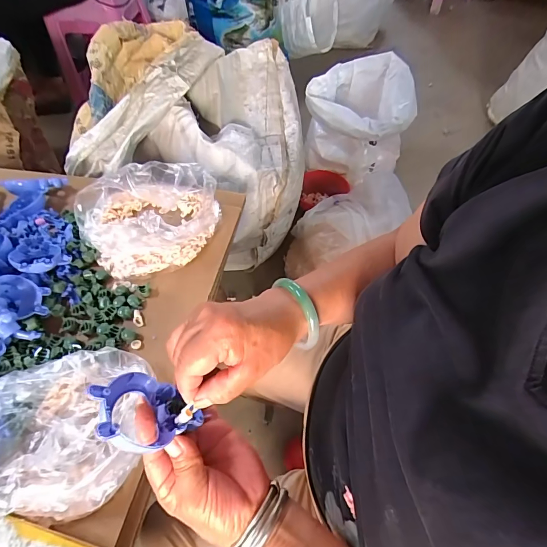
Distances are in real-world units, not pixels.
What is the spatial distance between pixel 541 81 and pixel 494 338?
1.408 meters

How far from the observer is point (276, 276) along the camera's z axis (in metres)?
1.073

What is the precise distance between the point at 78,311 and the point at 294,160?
0.514 metres

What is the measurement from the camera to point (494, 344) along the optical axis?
17.8cm

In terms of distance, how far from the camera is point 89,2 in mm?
1094

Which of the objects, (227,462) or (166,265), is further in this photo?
(166,265)

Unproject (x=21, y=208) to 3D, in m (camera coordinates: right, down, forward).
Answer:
(-0.415, -0.107, 0.577)

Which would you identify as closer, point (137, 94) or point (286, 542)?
point (286, 542)

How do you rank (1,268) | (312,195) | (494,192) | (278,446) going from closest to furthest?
(494,192), (1,268), (278,446), (312,195)

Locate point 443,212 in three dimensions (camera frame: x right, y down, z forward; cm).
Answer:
(12.9, -4.6, 26.5)

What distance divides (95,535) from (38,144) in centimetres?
102.0

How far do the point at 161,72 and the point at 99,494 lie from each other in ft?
2.297

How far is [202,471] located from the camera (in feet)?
0.876

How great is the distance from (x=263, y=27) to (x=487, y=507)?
1616 mm

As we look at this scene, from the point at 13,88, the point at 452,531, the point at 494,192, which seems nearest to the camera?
the point at 452,531

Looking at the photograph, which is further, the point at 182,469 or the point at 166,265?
the point at 166,265

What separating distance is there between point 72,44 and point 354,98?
4.132ft

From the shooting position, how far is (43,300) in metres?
0.475

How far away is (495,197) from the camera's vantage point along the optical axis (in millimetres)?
205

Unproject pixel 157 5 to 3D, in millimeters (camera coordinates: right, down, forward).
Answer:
(-482, -1109, 1454)

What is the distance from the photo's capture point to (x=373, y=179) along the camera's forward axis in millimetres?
1097

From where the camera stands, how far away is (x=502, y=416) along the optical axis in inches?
6.48

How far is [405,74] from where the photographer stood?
3.391 ft
